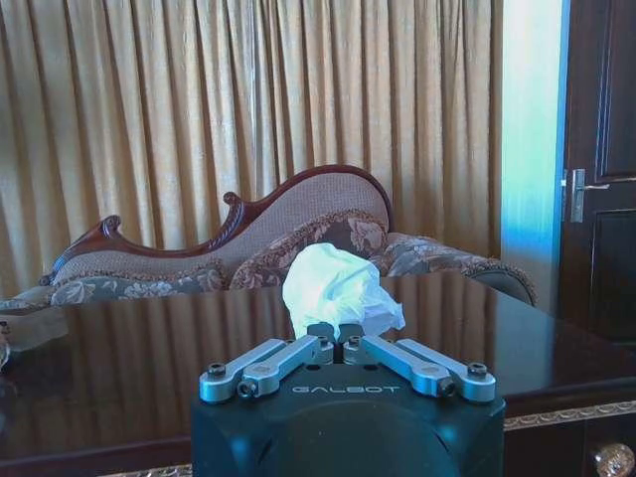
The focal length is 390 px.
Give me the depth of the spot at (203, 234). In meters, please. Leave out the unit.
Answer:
2.41
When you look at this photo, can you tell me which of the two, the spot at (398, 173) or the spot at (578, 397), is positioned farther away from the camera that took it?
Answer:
spot at (398, 173)
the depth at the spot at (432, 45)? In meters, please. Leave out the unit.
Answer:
2.49
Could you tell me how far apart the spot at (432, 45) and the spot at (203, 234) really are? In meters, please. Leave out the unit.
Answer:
1.90
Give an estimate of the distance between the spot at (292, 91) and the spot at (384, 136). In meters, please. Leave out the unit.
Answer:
0.65
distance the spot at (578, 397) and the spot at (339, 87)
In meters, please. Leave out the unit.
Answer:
2.36
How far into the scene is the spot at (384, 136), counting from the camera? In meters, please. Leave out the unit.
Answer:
2.52
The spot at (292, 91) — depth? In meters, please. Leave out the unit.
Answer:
2.40
